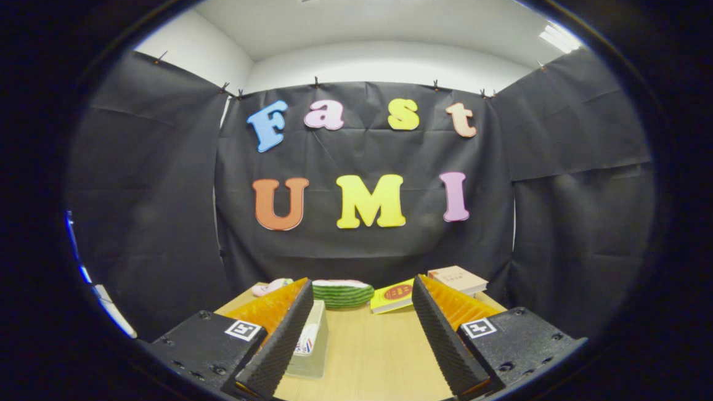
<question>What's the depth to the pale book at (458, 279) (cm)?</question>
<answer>69.5 cm.</answer>
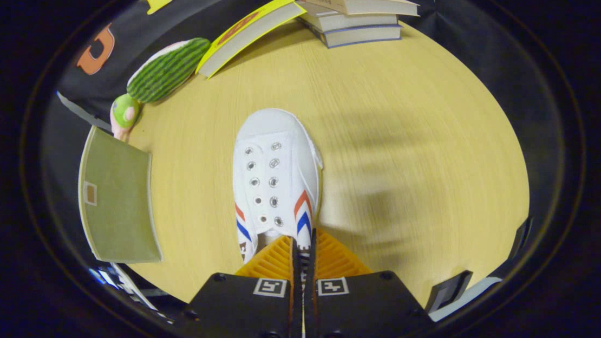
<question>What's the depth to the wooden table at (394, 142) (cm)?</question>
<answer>17.5 cm.</answer>
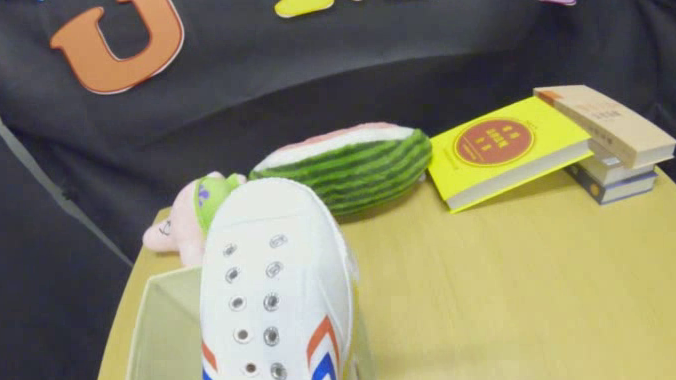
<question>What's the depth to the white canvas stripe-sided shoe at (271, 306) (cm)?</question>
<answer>13.6 cm.</answer>
